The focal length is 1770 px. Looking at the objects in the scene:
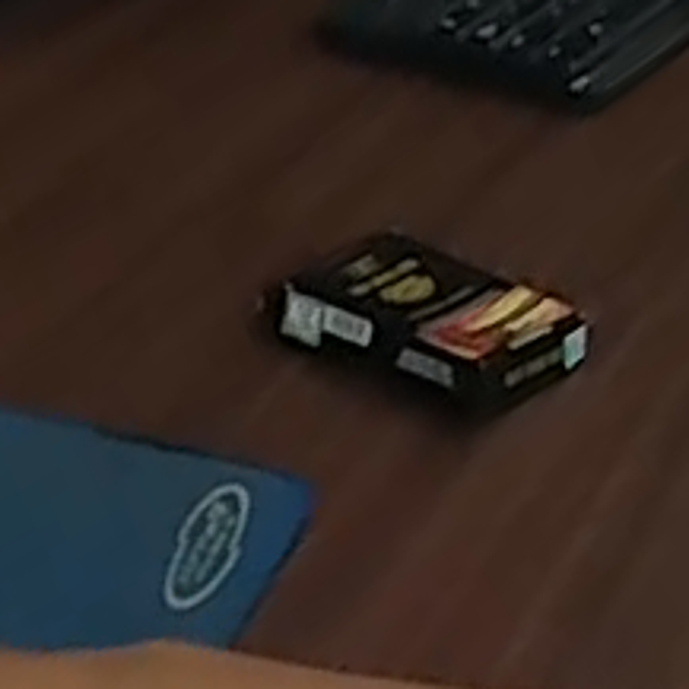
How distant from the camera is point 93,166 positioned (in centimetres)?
77.7

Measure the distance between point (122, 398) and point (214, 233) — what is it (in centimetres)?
9.8

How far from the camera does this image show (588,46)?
82.5cm

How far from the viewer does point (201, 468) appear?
0.566 metres

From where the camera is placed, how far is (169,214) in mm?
738

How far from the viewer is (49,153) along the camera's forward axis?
2.592ft

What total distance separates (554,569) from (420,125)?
0.892ft

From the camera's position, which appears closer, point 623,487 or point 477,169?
point 623,487

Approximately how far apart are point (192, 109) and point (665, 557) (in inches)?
13.38

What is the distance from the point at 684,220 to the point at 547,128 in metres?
0.099

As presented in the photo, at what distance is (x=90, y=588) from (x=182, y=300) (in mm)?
187

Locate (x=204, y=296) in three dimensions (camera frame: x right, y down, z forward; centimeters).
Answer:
(-5.5, -1.9, 69.3)

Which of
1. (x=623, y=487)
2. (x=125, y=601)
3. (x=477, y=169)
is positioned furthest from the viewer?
(x=477, y=169)

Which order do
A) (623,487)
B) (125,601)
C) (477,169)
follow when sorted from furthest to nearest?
(477,169) → (623,487) → (125,601)

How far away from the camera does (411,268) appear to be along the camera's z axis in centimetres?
64.9

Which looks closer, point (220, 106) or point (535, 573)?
point (535, 573)

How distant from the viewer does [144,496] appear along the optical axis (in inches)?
21.73

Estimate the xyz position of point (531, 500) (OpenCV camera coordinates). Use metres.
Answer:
(0.062, 0.051, 0.583)

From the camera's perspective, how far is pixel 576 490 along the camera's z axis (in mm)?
584

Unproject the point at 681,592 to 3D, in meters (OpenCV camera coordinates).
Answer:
(0.103, 0.076, 0.542)

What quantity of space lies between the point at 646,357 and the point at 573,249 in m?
0.084

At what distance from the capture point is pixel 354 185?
746 mm

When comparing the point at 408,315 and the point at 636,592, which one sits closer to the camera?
the point at 636,592
